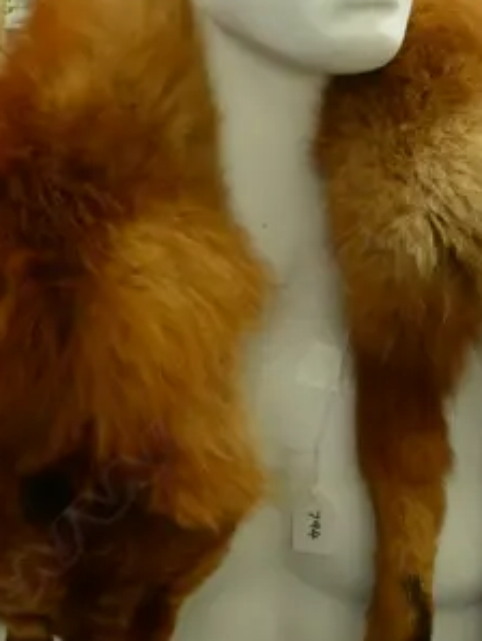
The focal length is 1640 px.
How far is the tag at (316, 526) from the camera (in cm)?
86.0
